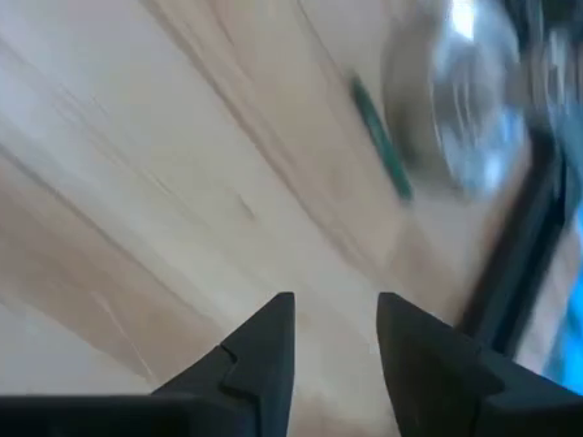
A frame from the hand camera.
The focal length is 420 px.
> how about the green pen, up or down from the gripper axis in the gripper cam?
up
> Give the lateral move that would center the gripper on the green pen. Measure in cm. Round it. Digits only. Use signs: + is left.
-4
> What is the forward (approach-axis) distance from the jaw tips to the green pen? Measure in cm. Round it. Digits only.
17
